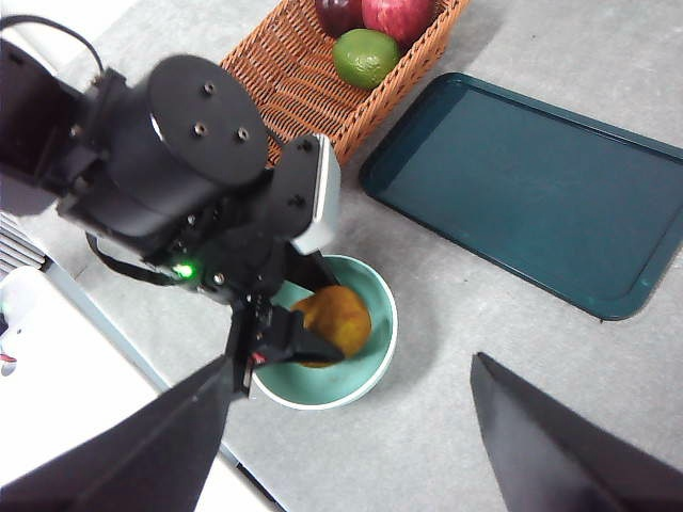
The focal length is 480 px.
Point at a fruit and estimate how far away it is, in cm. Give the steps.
Position in the image: (331, 321)
Edges: (315, 295), (364, 344)
Apparent size = √((364 - 315)² + (344 - 295)²) = 69 px
Actual size ≈ 5.1 cm
Depth = focal length · actual size / apparent size = 480 · 5.1 / 69 = 35.5 cm
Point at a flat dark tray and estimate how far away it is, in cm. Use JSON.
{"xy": [534, 192], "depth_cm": 41.7}
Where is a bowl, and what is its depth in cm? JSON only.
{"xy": [380, 344], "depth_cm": 36.3}
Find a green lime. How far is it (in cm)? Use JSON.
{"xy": [367, 57], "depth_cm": 46.6}
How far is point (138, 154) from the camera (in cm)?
19.5
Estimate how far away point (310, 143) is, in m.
0.262
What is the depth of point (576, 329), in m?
0.363
